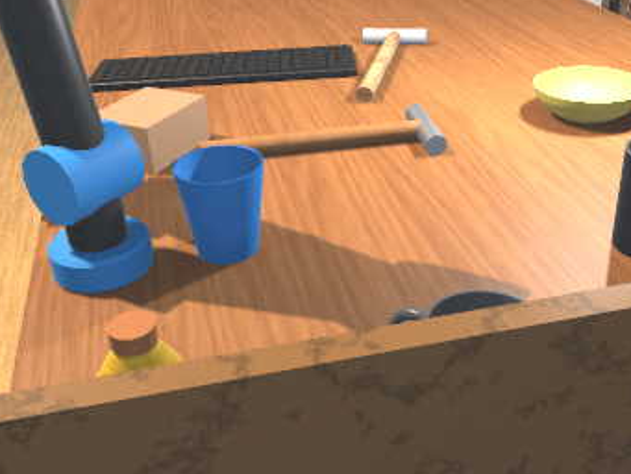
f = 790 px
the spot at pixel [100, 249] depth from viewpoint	74.4 centimeters
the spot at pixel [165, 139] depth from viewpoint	97.0 centimeters
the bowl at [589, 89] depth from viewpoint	109.4 centimeters
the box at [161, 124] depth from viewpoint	95.7 centimeters
